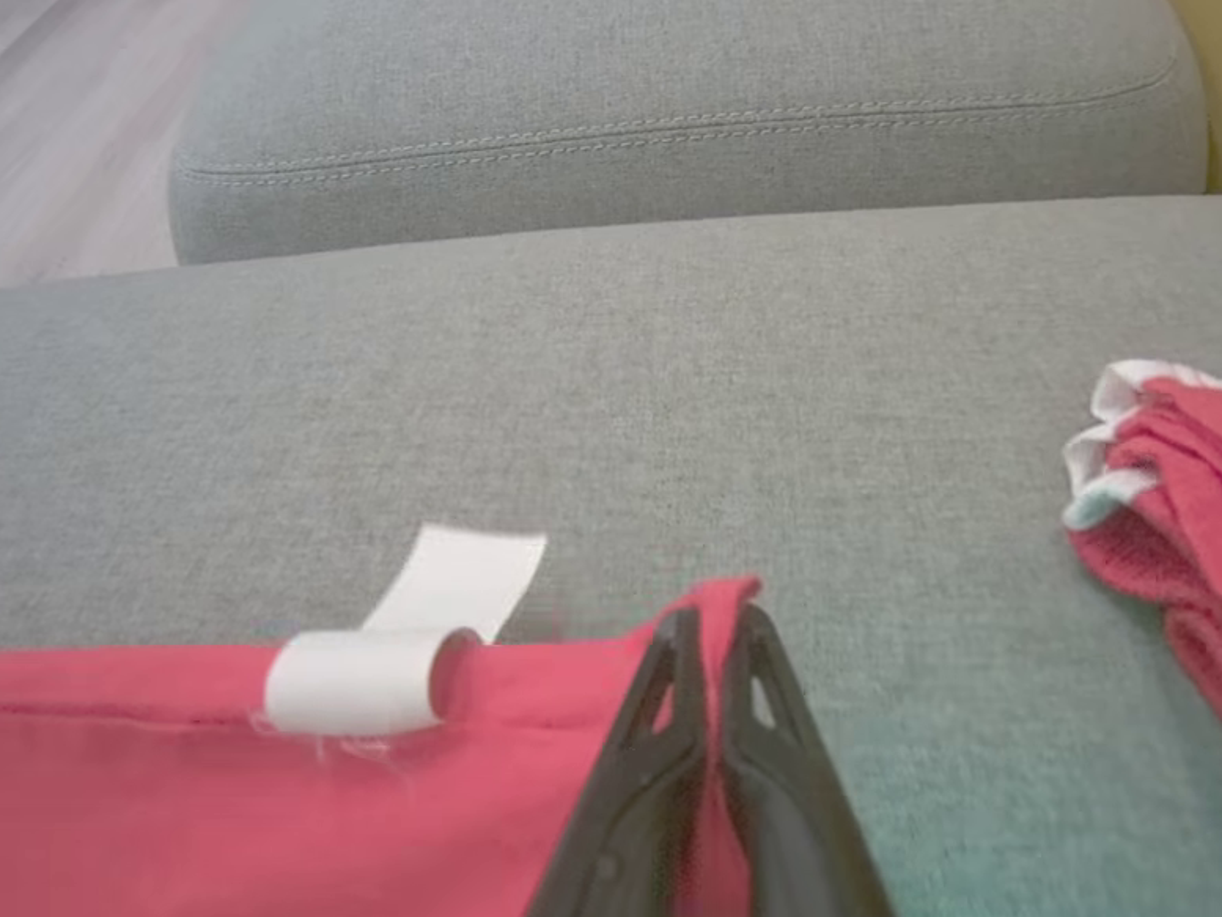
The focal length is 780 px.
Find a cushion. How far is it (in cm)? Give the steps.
Pixel: (469, 87)
Edge pixels: (192, 105), (1182, 35)
Size in pixels = √((1182 − 192)² + (105 − 35)²) = 992 px
Actual size ≈ 49.7 cm
Distance = focal length × actual size / size in pixels = 780 × 49.7 / 992 = 39.1 cm
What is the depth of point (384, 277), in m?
0.251
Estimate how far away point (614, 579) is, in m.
0.166
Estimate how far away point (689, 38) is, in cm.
35.8
